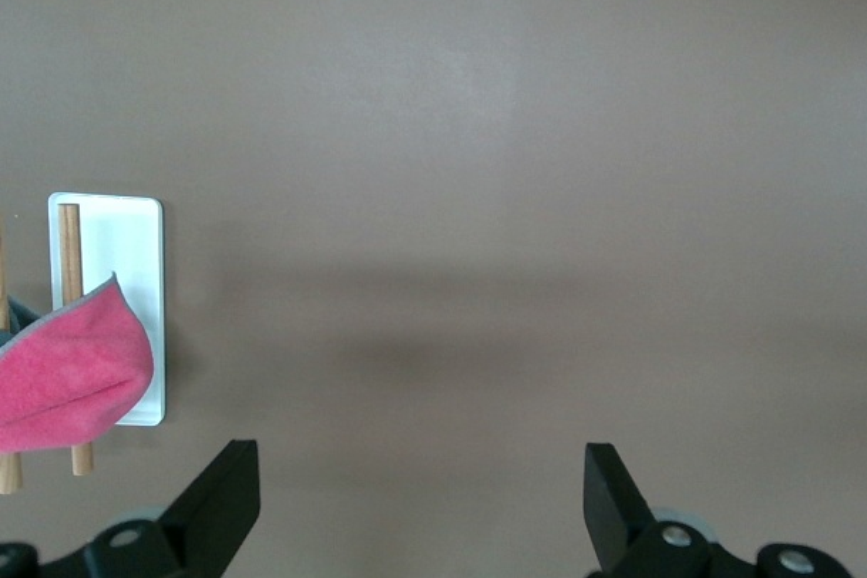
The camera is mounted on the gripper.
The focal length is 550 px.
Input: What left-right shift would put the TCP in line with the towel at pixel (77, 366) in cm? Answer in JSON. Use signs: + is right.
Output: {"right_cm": -30.0}
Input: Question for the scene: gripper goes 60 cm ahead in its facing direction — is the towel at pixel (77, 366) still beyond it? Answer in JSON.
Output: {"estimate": false}
